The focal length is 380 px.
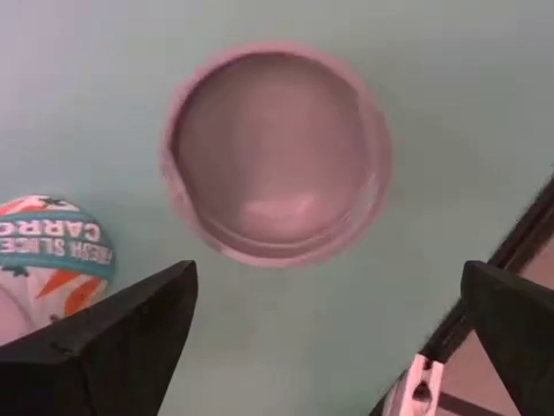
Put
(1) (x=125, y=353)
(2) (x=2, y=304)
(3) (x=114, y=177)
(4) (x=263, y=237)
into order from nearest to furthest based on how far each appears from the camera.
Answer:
(1) (x=125, y=353) → (4) (x=263, y=237) → (2) (x=2, y=304) → (3) (x=114, y=177)

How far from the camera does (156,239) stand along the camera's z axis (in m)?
0.176

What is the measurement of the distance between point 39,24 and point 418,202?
6.46 inches

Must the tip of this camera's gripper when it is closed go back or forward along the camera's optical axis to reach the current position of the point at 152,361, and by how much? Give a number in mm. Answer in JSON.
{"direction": "back", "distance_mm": 27}

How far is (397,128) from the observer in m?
0.147

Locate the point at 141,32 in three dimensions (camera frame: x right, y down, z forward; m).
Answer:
(-0.050, -0.065, 0.142)

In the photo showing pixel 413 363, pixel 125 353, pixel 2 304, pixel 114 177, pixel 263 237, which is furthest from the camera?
pixel 413 363

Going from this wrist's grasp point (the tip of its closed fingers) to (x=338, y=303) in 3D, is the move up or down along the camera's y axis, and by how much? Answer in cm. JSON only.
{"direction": "down", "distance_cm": 2.7}

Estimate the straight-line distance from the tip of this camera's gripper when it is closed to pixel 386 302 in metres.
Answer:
0.084

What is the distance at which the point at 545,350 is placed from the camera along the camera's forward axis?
0.073m

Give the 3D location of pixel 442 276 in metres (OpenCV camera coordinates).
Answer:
(0.078, 0.032, 0.171)

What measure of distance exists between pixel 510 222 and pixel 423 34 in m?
0.090

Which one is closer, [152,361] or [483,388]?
[152,361]

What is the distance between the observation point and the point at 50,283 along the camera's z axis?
15.5cm

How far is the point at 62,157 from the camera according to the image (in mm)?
163

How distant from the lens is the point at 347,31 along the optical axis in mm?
136

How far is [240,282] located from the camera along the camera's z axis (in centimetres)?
18.1

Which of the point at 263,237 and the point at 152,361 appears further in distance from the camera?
the point at 263,237

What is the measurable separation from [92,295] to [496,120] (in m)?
0.189

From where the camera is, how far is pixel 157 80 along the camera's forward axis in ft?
0.485

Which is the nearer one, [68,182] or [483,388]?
[68,182]

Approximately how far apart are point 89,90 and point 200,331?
123 mm

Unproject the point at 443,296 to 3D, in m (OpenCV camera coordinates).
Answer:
(0.081, 0.043, 0.175)

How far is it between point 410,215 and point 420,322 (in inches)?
2.36

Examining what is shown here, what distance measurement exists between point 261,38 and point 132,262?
117 millimetres

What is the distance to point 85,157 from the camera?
0.163 m

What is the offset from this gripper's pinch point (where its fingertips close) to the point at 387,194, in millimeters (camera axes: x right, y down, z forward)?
(31, -26, 50)
